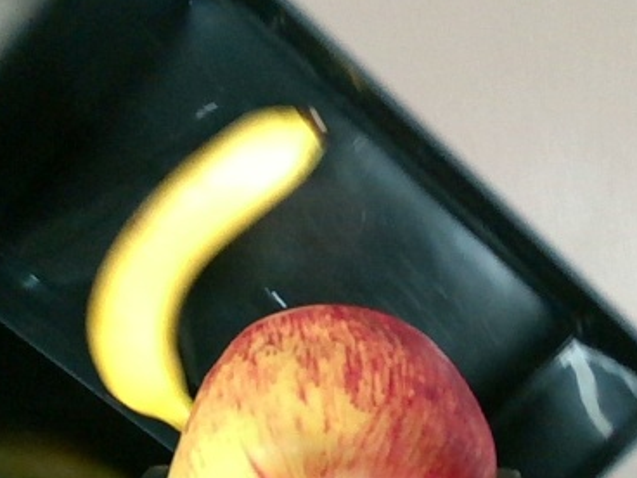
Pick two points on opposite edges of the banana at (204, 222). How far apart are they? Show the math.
Actual size ≈ 17.3 cm
Edge pixels: (116, 397), (262, 110)
Apparent size = √((262 − 116)² + (397 − 110)²) = 322 px
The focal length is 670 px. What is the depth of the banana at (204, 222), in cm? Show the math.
Depth = focal length × actual size ÷ apparent size = 670 × 17.3 ÷ 322 = 36.0 cm
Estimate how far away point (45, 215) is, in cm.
36.7
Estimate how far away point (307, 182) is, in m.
0.372
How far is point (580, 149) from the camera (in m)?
0.379
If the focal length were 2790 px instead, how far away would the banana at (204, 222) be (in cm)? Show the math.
Depth = focal length × actual size ÷ apparent size = 2790 × 17.3 ÷ 322 = 149.9 cm
